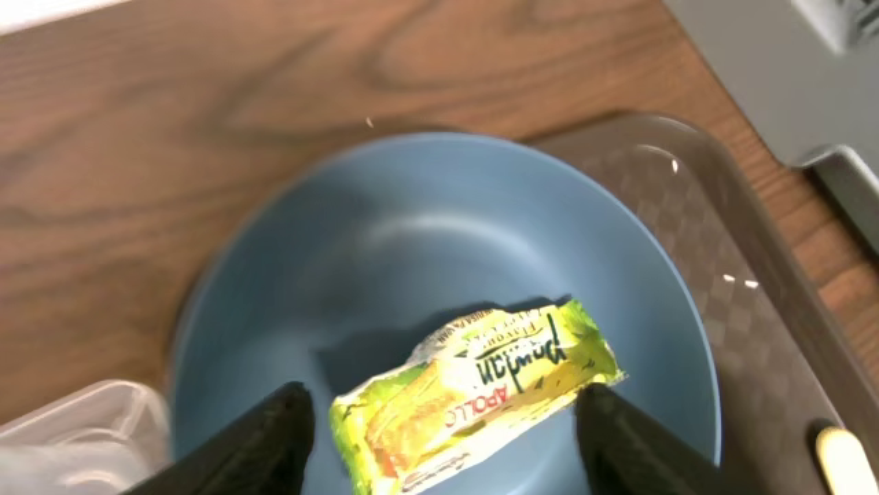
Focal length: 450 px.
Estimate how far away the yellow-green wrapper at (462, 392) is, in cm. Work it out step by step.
True size ~ 12.2 cm
Edges: (346, 461), (589, 319)
Size in the image = sqrt((589 - 346)**2 + (461 - 319)**2) = 281 px
Depth = focal length * true size / size in the image = 450 * 12.2 / 281 = 19.5 cm
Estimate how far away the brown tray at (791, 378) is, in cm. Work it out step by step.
True size ~ 19.4 cm
Edges: (615, 119), (811, 449)
Size in the image = sqrt((811 - 615)**2 + (449 - 119)**2) = 384 px
Depth = focal length * true size / size in the image = 450 * 19.4 / 384 = 22.7 cm
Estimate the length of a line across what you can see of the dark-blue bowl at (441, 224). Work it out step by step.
True size ~ 21.5 cm
Edges: (180, 330), (685, 287)
Size in the image = sqrt((685 - 180)**2 + (330 - 287)**2) = 507 px
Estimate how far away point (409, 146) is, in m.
0.191
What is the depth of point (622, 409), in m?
0.078
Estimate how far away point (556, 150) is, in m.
0.250
